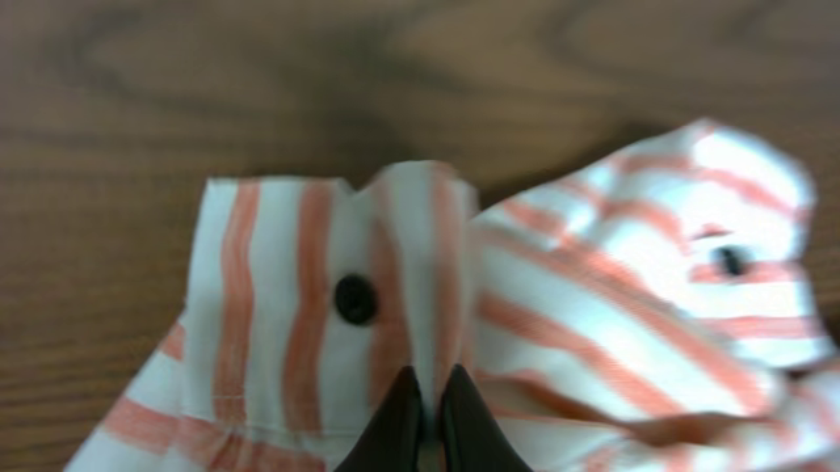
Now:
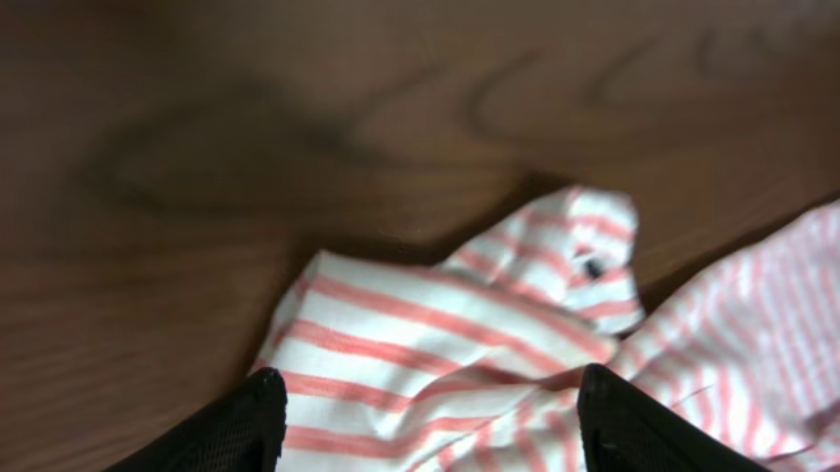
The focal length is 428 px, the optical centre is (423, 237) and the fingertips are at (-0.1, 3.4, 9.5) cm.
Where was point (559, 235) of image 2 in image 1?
[674, 186]
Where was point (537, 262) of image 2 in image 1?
[635, 226]
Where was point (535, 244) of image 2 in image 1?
[632, 196]
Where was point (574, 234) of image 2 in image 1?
[700, 194]
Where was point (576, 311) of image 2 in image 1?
[700, 321]
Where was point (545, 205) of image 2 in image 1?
[652, 146]
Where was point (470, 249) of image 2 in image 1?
[527, 198]
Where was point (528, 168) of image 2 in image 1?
[623, 111]
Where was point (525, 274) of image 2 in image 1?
[614, 243]
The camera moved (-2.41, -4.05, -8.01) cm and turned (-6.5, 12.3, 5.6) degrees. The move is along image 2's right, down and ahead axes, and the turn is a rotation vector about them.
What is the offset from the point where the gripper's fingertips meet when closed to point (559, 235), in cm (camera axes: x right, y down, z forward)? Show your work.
Match in image 1: (674, 186)
Lens distortion: small
Corrected for the turn = (674, 186) rotated by (6.5, -12.3, -5.6) degrees = (559, 124)
Disparity in y = 124 − 235 = -111 px
Pixels from centre = 124 − 237 = -113 px
Depth = (focal length × move down − pixels from centre × move ahead) / disparity = (428 × (-4.05) − (-113) × (-8.01)) / (-111) = (-1733.4 − 905.13) / (-111) = -2638.53 / (-111) = 23.8 cm
Right of the camera = (x − centre x) × depth / focal length = (559 − 423) × 23.8 / 428 = 7.6 cm
Down from the camera = (y − centre y) × depth / focal length = (235 − 237) × 23.8 / 428 = -0.1 cm
Offset = (right, down, depth) − fingertips = (7.6, -0.1, 23.8) − (-0.1, 3.4, 9.5) = (7.7, -3.5, 14.3) cm
Between the fingers? no
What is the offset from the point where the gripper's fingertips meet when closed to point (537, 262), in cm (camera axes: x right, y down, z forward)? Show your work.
Match in image 1: (635, 226)
Lens distortion: small
Corrected for the turn = (635, 226) rotated by (6.5, -12.3, -5.6) degrees = (528, 165)
Disparity in y = 165 − 262 = -97 px
Pixels from centre = 165 − 237 = -72 px
Depth = (focal length × move down − pixels from centre × move ahead) / disparity = (428 × (-4.05) − (-72) × (-8.01)) / (-97) = (-1733.4 − 576.72) / (-97) = -2310.12 / (-97) = 23.8 cm
Right of the camera = (x − centre x) × depth / focal length = (537 − 423) × 23.8 / 428 = 6.3 cm
Down from the camera = (y − centre y) × depth / focal length = (262 − 237) × 23.8 / 428 = 1.4 cm
Offset = (right, down, depth) − fingertips = (6.3, 1.4, 23.8) − (-0.1, 3.4, 9.5) = (6.4, -2.0, 14.3) cm
Between the fingers? no
